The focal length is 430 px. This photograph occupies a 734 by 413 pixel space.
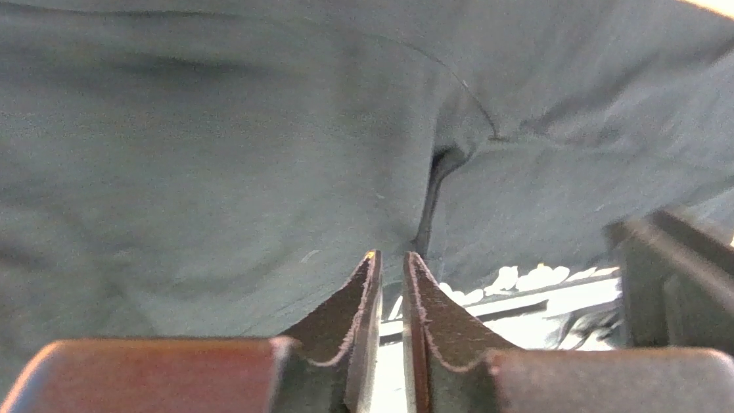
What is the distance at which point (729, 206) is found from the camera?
46.8cm

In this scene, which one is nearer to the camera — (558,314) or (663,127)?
(663,127)

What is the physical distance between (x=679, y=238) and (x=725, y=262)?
0.074 feet

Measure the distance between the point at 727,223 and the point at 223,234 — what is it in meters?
0.59

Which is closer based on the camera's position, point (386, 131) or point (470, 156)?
point (386, 131)

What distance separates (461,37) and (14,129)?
17.0cm

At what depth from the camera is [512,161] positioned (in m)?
0.27

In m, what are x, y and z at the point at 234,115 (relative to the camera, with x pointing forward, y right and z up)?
(0.183, -0.055, 0.038)

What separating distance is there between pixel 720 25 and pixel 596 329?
1.115ft

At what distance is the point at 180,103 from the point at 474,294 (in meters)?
0.25

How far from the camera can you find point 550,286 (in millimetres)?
401

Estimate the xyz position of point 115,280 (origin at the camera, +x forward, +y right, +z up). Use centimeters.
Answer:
(18.9, -10.8, -3.2)

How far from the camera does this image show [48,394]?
3.3 centimetres

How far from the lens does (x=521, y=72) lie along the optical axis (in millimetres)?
207

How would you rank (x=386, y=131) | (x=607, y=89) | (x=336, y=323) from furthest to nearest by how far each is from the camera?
(x=607, y=89)
(x=386, y=131)
(x=336, y=323)

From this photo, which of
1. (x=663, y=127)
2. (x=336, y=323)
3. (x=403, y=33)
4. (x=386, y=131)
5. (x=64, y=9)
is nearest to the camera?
(x=336, y=323)

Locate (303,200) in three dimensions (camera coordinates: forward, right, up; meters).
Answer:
(0.224, -0.032, 0.003)

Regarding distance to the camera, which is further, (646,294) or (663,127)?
(663,127)

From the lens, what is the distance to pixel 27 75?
0.484 feet

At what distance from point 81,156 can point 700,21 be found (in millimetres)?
357

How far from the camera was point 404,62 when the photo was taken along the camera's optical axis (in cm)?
18.4

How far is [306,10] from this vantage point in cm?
16.2

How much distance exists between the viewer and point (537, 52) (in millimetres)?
206
